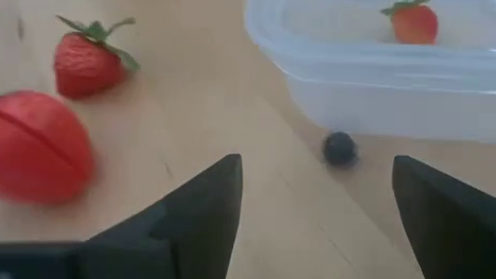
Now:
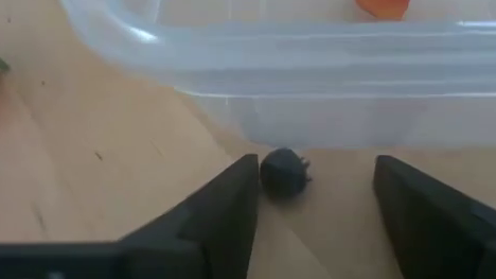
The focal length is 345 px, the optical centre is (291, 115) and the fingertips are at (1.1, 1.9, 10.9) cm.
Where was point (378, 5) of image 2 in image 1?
[413, 37]
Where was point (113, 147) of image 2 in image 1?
[216, 126]
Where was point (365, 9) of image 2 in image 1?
[402, 38]
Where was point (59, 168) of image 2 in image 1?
[178, 137]
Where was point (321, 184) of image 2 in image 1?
[366, 163]
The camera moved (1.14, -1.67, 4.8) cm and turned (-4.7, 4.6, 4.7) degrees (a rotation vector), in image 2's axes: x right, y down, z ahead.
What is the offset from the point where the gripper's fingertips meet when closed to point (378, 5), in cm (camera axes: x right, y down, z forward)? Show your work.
Match in image 1: (413, 37)
Lens distortion: small
Corrected for the turn = (413, 37) rotated by (4.7, -4.6, -4.7) degrees = (377, 0)
Disparity in y = 0 − 5 = -5 px, too small to triangulate
Depth ≈ 13.8 cm
Right of the camera = (x − centre x) × depth / focal length = (378 − 291) × 13.8 / 345 = 3.5 cm
Down from the camera = (y − centre y) × depth / focal length = (5 − 115) × 13.8 / 345 = -4.4 cm
From the fingertips = (right, down, depth) − fingertips = (3.5, -4.4, 13.8) − (1.1, 1.9, 10.9) = (2.4, -6.3, 2.9) cm
Between the fingers? no
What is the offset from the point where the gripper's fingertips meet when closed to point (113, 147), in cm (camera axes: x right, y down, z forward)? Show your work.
Match in image 1: (216, 126)
Lens distortion: small
Corrected for the turn = (216, 126) rotated by (4.7, -4.6, -4.7) degrees = (186, 105)
Disparity in x = 186 − 113 = 73 px
Pixels from centre = 186 − 291 = -105 px
Depth = (focal length × move right − pixels from centre × move ahead) / disparity = (345 × 1.14 − (-105) × 4.8) / 73 = (393.3 − (-504)) / 73 = 897.3 / 73 = 12.3 cm
Right of the camera = (x − centre x) × depth / focal length = (113 − 291) × 12.3 / 345 = -6.3 cm
Down from the camera = (y − centre y) × depth / focal length = (147 − 115) × 12.3 / 345 = 1.1 cm
From the fingertips = (right, down, depth) − fingertips = (-6.3, 1.1, 12.3) − (1.1, 1.9, 10.9) = (-7.4, -0.8, 1.4) cm
Between the fingers? no
